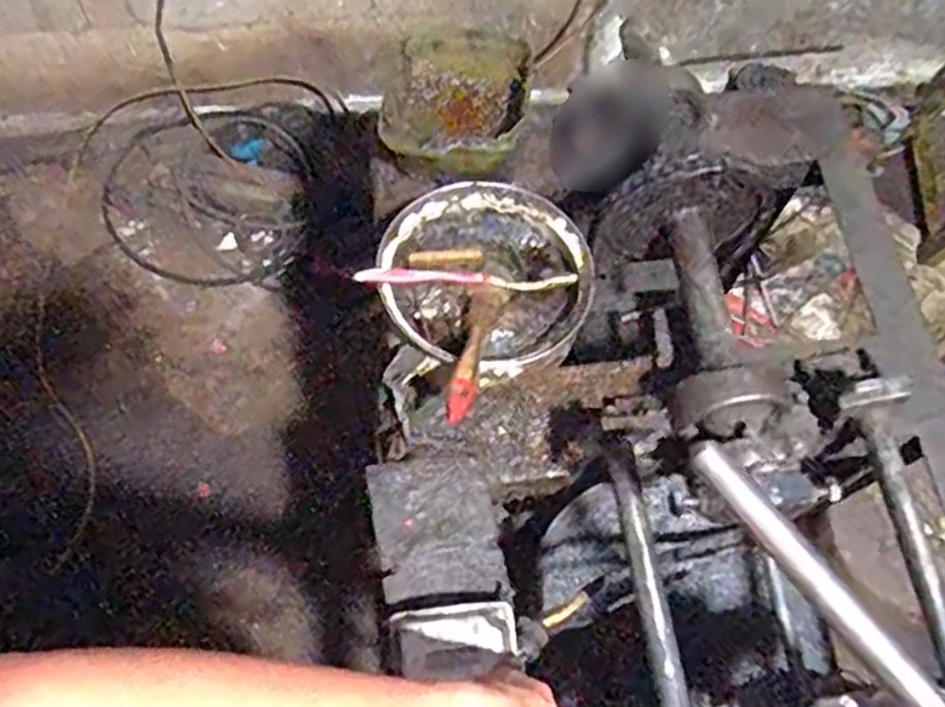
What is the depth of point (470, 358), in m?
0.61
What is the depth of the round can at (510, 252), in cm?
68.7
